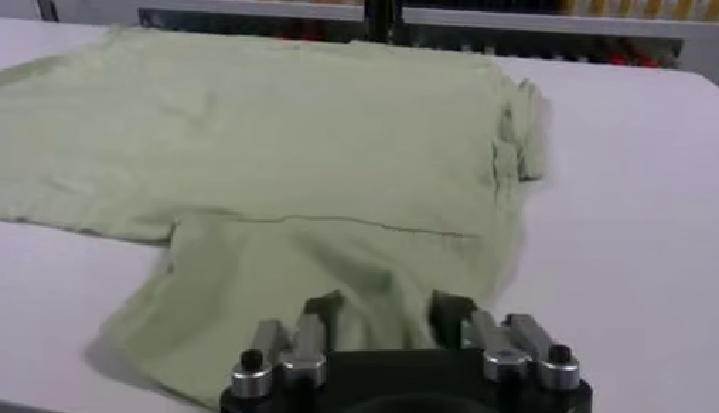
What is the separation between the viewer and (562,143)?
0.42 metres

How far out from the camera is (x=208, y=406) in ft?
0.64

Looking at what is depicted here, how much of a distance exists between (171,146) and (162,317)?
209 mm

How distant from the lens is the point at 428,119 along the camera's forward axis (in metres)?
0.44

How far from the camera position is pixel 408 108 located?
0.46m

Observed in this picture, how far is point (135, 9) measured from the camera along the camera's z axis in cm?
173.2

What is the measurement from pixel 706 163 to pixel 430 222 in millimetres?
274

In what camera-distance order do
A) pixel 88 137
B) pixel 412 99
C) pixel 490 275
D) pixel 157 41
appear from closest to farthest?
pixel 490 275
pixel 88 137
pixel 412 99
pixel 157 41

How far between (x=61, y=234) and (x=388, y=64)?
40.8 cm

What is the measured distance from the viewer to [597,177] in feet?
1.21

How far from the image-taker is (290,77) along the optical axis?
21.11 inches

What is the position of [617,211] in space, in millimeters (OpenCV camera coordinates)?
(186, 4, 328)

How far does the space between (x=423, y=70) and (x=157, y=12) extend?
59.99 inches

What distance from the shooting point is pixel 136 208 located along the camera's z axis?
31.8 cm

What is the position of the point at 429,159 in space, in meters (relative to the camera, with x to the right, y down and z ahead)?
(0.057, -0.038, 0.377)

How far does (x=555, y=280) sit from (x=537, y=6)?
1.25 m

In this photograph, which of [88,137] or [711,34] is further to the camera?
[711,34]

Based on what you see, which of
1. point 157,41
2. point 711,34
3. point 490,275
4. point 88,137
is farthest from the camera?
point 711,34

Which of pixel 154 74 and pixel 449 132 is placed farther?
pixel 154 74

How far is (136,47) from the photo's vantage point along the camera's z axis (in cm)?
62.2

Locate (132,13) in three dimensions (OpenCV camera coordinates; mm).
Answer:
(-826, -704, 1737)

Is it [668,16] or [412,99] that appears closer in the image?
[412,99]

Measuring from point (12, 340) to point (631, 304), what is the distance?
0.32 meters
